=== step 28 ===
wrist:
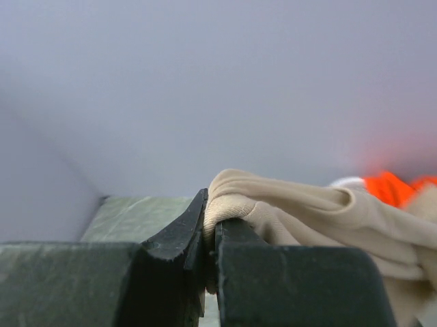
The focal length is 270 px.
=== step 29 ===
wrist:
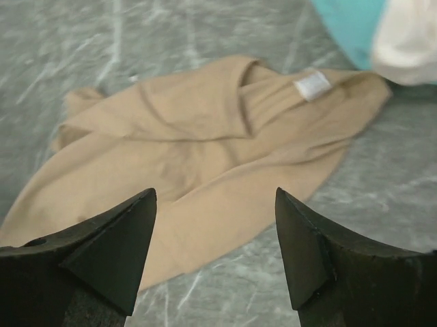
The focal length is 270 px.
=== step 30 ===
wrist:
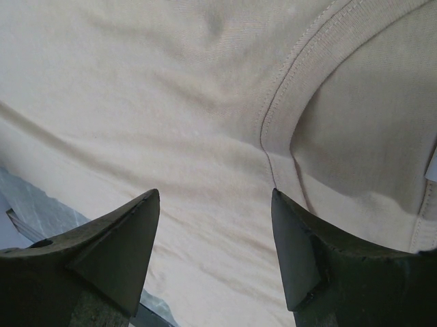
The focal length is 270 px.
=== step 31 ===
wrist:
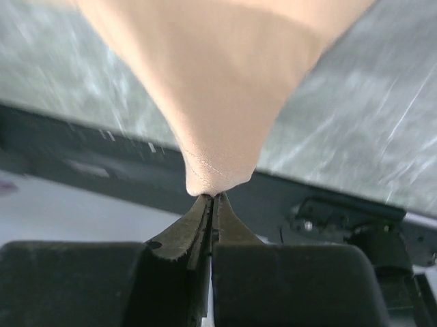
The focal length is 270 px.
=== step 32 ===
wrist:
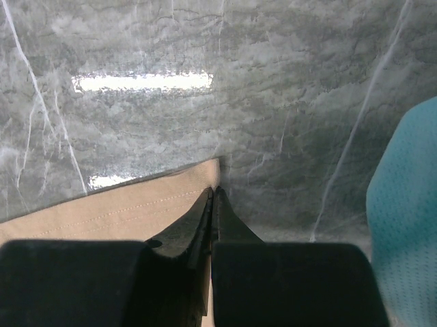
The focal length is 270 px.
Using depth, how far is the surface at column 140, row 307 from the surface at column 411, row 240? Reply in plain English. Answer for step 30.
Close to 48.4 centimetres.
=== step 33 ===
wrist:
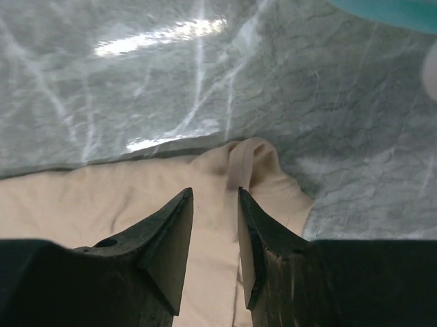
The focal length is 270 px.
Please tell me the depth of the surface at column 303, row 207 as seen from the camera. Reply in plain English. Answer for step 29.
I'd estimate 11.2 centimetres.
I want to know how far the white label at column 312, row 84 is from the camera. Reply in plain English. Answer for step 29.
The depth is 31.7 centimetres.
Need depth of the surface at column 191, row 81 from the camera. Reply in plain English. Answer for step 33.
Close to 16.1 centimetres.
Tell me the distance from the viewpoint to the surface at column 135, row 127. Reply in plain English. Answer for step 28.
It's roughly 70.3 centimetres from the lens.
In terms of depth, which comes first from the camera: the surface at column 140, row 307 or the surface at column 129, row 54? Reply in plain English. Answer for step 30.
I'd say the surface at column 129, row 54.
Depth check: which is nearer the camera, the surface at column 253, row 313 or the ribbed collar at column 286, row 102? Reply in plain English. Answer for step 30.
The ribbed collar at column 286, row 102 is nearer the lens.
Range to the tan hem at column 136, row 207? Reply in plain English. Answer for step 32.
Somewhere near 16.3 centimetres.
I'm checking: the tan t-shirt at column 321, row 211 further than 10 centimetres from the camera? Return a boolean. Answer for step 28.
true
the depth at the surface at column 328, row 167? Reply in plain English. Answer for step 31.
I'd say 29.8 centimetres.
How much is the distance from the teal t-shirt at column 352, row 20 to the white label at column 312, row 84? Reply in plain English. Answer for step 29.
It's about 8.3 centimetres.
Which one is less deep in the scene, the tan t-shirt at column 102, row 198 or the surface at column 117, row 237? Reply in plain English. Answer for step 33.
Looks like the surface at column 117, row 237.
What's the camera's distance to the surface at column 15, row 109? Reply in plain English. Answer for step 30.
That's 33.8 centimetres.
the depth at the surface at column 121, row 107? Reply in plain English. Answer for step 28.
It's roughly 66.0 centimetres from the lens.
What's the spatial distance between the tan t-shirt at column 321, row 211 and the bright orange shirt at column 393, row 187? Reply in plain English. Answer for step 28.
Somewhere around 51.9 centimetres.
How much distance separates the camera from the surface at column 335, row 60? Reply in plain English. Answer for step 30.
Estimated at 12.2 centimetres.
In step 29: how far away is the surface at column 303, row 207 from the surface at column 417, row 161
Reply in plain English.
approx 27.5 centimetres
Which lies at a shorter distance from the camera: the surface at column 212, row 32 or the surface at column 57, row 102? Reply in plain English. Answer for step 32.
The surface at column 212, row 32 is closer to the camera.
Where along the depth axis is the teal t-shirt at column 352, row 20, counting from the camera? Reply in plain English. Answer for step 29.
The teal t-shirt at column 352, row 20 sits about 24.6 centimetres away.
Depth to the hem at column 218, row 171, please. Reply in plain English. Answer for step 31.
The depth is 15.2 centimetres.
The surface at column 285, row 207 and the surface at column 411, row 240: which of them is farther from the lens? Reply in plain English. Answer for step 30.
The surface at column 411, row 240 is more distant.
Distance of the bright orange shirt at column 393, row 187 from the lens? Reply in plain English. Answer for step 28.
I'd estimate 56.7 centimetres.
